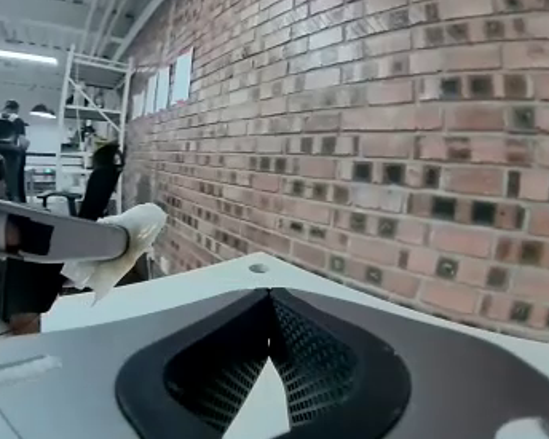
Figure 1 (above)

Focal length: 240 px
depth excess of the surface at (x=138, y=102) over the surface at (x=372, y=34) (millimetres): 1272
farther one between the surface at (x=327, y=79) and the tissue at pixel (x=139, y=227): surface at (x=327, y=79)
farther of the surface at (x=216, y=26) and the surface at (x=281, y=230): surface at (x=216, y=26)
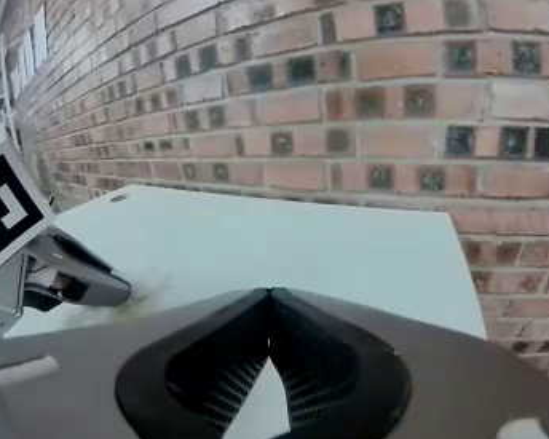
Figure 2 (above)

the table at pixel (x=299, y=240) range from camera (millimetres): 327
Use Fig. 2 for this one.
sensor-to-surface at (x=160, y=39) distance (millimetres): 408
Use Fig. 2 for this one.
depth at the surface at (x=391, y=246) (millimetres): 283
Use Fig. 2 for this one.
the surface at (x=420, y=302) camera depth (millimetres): 203
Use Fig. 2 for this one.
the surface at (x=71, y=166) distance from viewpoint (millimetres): 917
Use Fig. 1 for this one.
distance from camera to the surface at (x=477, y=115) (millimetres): 346
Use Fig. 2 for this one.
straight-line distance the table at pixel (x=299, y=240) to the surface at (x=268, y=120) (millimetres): 218
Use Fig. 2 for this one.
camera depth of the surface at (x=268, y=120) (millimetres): 397
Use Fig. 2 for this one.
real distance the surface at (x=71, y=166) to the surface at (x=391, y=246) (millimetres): 1307
